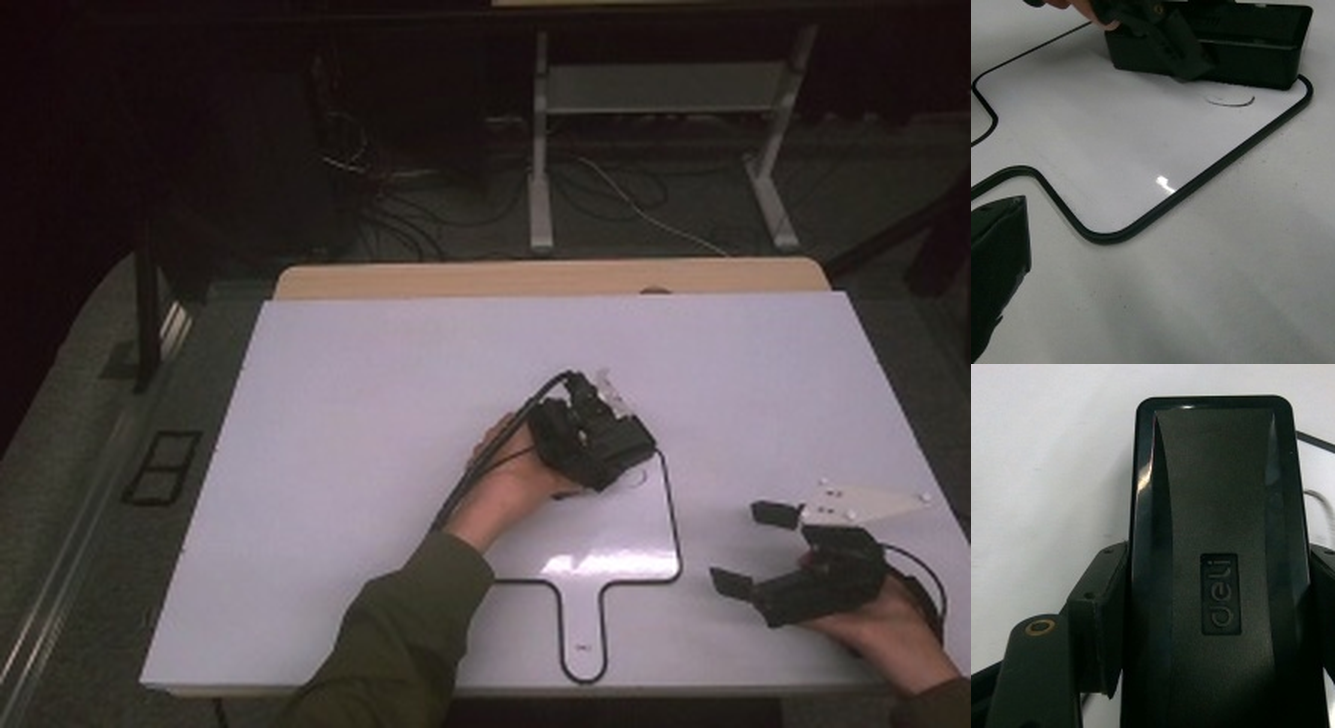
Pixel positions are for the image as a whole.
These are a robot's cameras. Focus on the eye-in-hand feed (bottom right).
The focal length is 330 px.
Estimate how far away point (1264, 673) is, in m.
0.07
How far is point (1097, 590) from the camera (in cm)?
6.9
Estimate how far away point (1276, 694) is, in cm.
7.1
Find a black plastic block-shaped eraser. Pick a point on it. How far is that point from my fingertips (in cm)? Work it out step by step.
Where the fingertips would meet: pixel (1214, 568), depth ~ 11.4 cm
Black plastic block-shaped eraser: pixel (1217, 569), depth ~ 7.8 cm
Ahead = object depth - fingertip depth = 7.8 - 11.4 = -3.6 cm
Right of the fingertips ~ -0.2 cm
Down from the fingertips ~ -0.2 cm
Total distance = sqrt(ahead**2 + right**2 + down**2) = sqrt((-3.6)**2 + (-0.2)**2 + (-0.2)**2) = 3.6 cm
